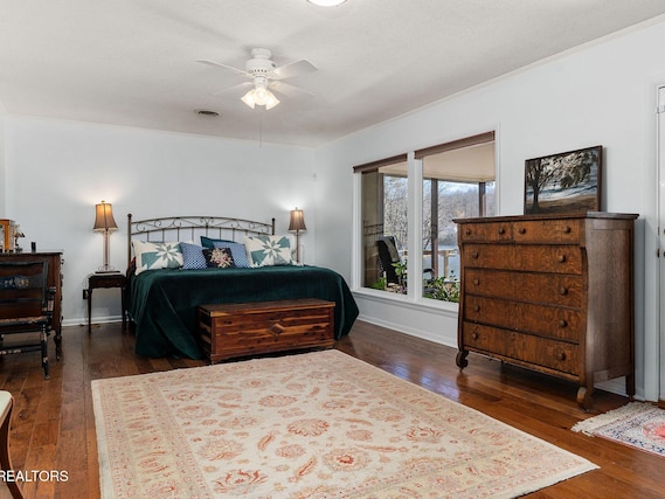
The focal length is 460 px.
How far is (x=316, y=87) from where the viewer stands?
4267 mm

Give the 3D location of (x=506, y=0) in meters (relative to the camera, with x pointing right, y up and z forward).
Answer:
(1.03, 1.47, 2.72)

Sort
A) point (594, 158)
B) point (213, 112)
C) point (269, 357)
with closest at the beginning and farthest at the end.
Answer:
point (594, 158) < point (269, 357) < point (213, 112)

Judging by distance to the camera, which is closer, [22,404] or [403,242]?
[22,404]

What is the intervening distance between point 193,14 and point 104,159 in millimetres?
3513

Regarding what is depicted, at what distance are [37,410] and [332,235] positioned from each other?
445cm

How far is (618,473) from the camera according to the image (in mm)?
2051

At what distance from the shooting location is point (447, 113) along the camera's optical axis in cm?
463

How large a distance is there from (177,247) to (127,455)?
338 cm

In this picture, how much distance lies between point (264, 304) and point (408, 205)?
2.02m

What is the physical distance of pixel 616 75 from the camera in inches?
125

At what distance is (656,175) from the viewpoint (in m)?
2.95

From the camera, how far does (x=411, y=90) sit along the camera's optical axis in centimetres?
437

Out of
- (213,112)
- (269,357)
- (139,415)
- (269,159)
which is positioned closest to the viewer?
(139,415)

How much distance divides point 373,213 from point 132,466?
175 inches

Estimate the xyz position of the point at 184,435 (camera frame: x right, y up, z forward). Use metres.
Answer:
(-0.78, -0.98, 2.44)

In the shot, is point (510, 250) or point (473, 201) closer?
point (510, 250)

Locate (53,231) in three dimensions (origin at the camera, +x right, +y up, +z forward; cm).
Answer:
(-333, 21, 555)

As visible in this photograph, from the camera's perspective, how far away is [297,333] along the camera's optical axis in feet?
13.9

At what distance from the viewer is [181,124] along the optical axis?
5.72 metres

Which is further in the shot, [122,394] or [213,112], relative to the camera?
[213,112]

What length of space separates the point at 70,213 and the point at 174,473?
4.59m

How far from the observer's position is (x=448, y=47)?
338cm
